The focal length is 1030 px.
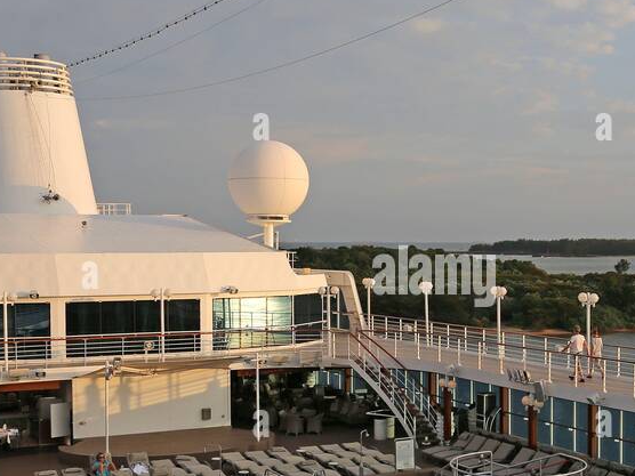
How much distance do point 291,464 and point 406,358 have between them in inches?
213

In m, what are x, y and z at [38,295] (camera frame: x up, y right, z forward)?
(-1.25, -5.84, 22.58)

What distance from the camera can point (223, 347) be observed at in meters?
23.9

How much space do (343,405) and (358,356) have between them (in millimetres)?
1375

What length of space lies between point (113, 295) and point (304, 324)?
15.5 feet

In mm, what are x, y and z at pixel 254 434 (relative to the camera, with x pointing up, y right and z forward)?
(-4390, -1402, 23038)

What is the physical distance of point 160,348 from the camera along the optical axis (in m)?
23.2

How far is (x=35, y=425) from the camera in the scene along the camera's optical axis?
2325cm

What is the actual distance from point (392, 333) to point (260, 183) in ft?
17.1

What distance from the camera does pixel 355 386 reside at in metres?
30.3

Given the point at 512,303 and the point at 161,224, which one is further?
the point at 512,303

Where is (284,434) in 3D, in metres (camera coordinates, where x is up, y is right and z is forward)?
(-4.45, -0.73, 23.30)

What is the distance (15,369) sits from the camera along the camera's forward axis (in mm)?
21736

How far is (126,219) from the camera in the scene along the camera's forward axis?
88.9ft

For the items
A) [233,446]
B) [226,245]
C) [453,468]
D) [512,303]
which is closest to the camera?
[453,468]

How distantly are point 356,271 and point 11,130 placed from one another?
127 ft

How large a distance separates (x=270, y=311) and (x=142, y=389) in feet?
11.8

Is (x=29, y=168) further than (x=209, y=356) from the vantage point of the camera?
Yes

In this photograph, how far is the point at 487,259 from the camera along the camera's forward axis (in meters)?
70.0

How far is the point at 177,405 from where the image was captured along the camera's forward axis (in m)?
23.6

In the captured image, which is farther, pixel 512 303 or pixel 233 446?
pixel 512 303

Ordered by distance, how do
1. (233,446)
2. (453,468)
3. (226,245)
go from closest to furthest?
(453,468) → (233,446) → (226,245)

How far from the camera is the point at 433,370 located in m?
22.0
